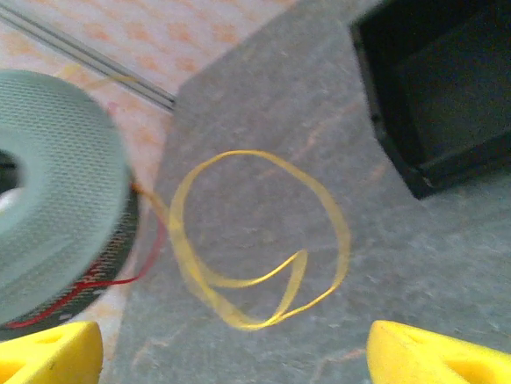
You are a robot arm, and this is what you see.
Query: After flipping this image so left swaps with right, is the black box at pixel x=434, y=56 on the left or right?
Result: left
Query: Is the round dark grey perforated spool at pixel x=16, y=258 more or less of a hazard to an arm working on the right side of the view than to one on the left?
Result: less
Query: Suppose a check flags an error unless the round dark grey perforated spool sits right of the gripper from the camera's view. Would the check pass?
Result: no
